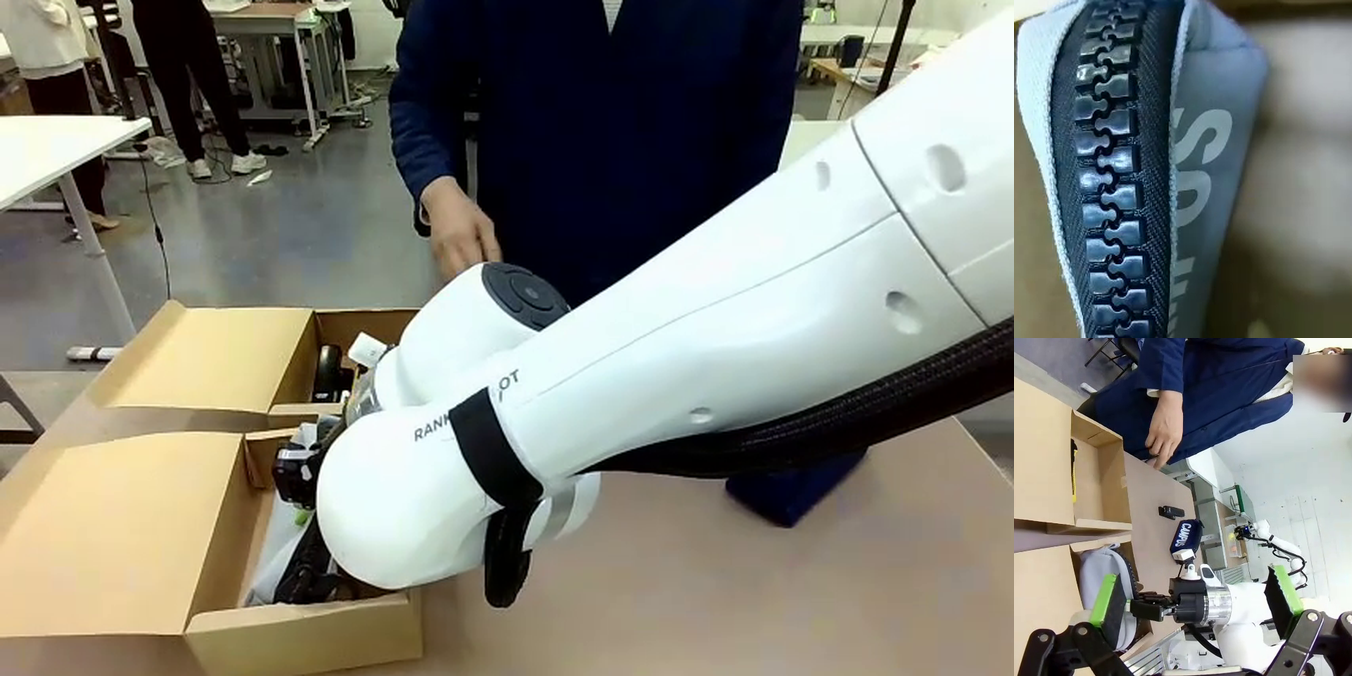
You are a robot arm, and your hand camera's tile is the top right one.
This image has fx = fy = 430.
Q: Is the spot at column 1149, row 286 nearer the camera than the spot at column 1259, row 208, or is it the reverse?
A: Pretty sure it's the spot at column 1149, row 286.
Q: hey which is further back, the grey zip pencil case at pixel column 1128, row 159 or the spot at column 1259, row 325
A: The farther one is the spot at column 1259, row 325.
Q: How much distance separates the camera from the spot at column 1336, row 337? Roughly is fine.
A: I'd say 19 cm.
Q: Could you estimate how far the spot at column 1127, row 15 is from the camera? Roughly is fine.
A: Around 9 cm.
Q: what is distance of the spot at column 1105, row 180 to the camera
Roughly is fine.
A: Approximately 9 cm.
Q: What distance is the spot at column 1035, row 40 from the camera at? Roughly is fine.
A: 10 cm from the camera.
